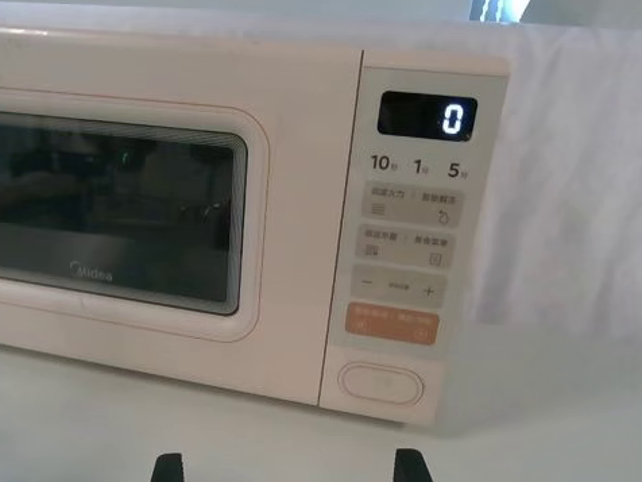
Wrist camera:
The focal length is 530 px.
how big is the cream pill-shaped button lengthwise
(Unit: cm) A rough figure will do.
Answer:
approx. 6 centimeters
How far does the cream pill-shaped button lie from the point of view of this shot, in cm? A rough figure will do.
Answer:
approx. 37 centimeters
